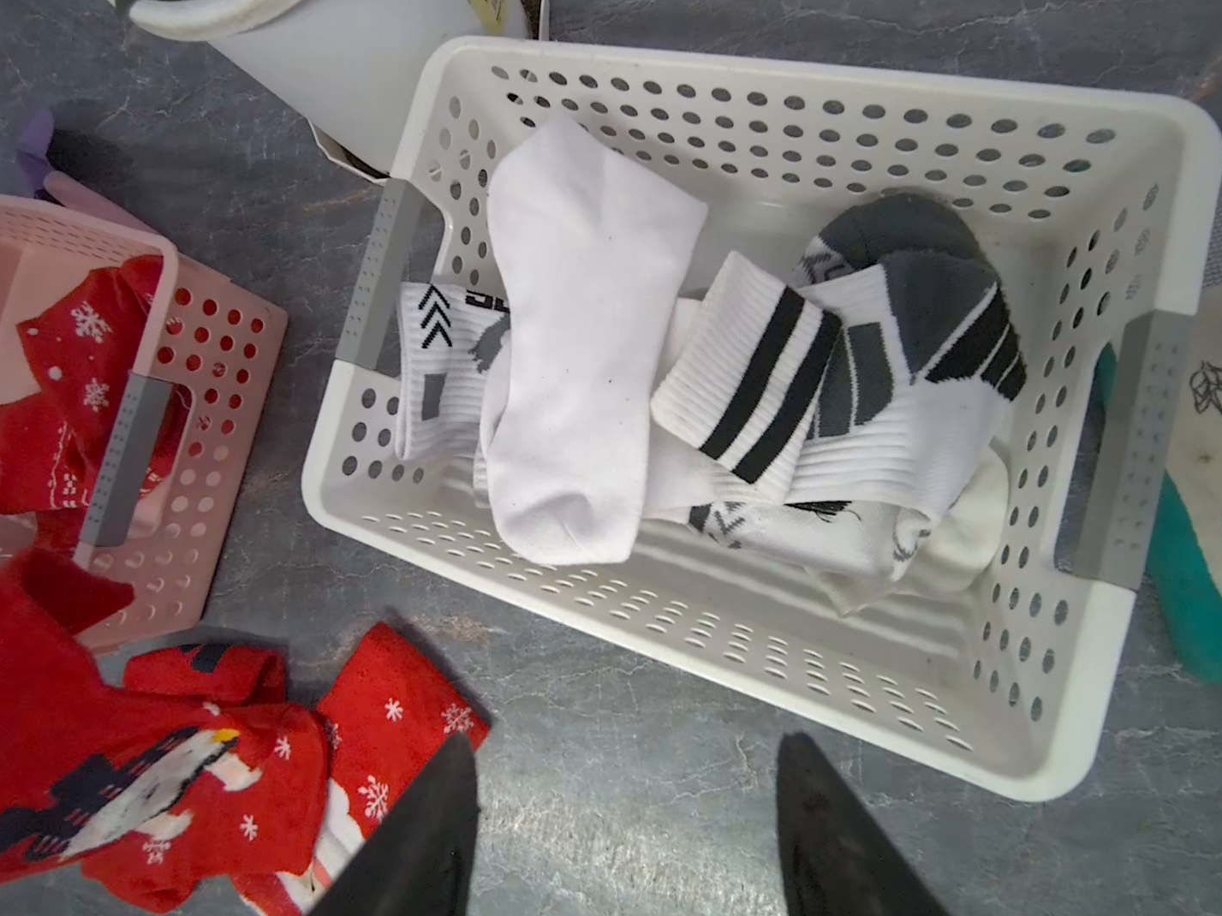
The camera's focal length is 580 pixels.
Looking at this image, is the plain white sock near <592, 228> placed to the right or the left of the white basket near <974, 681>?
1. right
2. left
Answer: 2
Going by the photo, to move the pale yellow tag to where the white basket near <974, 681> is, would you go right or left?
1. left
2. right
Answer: 2
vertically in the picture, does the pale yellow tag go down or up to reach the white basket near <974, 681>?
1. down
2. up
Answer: 1
